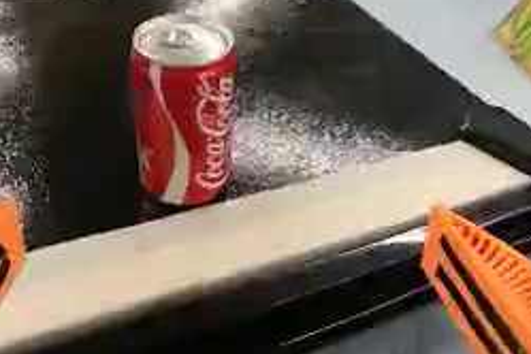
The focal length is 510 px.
width of the can? Tell me briefly.
Answer: About 5.9 cm.
How long is the can at its longest point? Tell me briefly.
Answer: Roughly 11.7 cm at its longest.
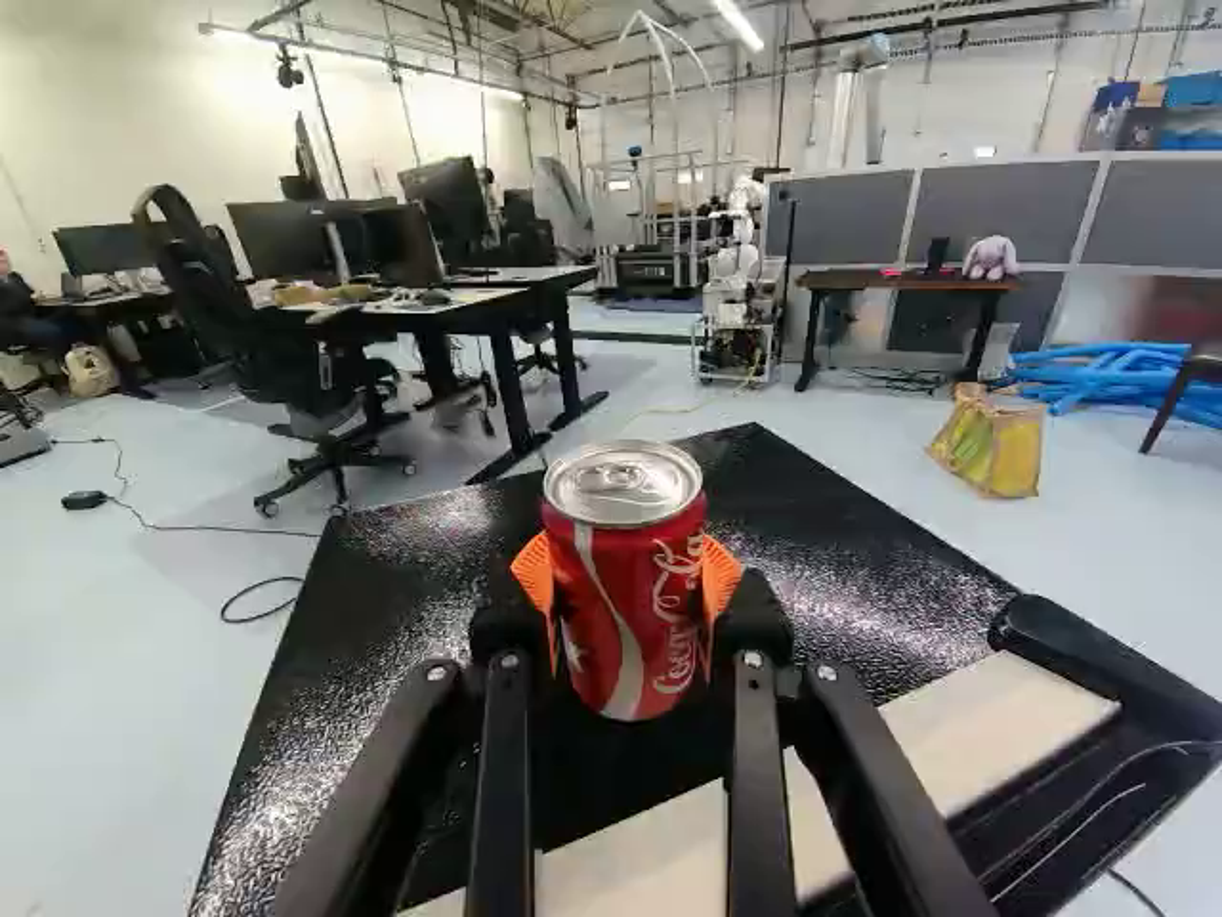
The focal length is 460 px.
width of the red can? Tell me briefly.
Answer: About 5.2 cm.
How long is the red can at its longest point? Tell me briefly.
Answer: Roughly 11.7 cm at its longest.
